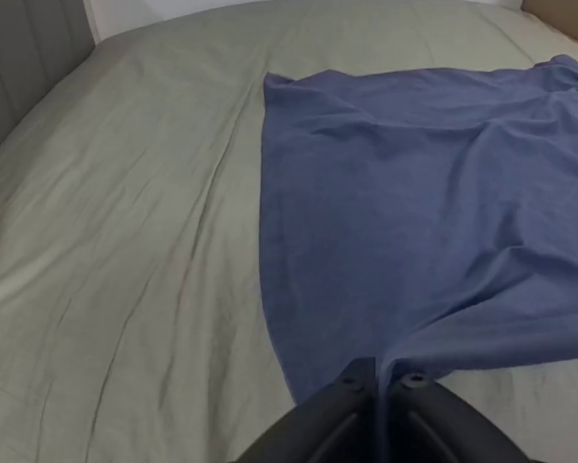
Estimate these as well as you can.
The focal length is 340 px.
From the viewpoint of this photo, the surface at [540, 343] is 157mm away.
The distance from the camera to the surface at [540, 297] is 193mm.
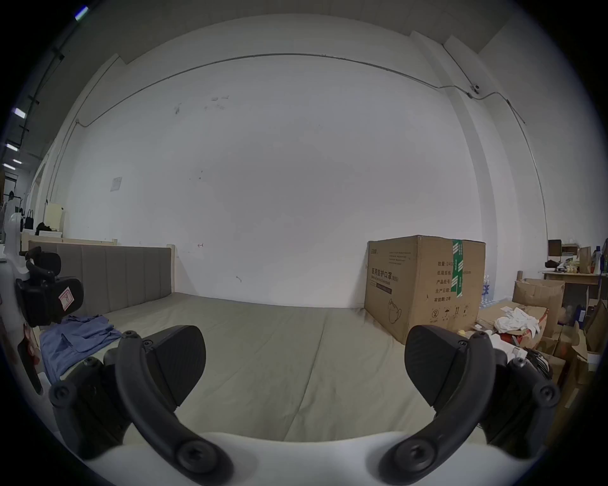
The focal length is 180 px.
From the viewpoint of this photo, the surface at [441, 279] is 650mm away.
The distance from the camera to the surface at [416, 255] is 672mm.
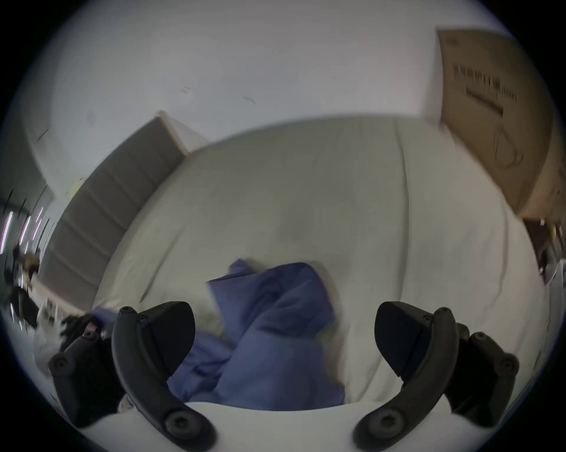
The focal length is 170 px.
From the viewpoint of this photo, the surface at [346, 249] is 234mm away.
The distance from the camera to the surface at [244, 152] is 554mm.
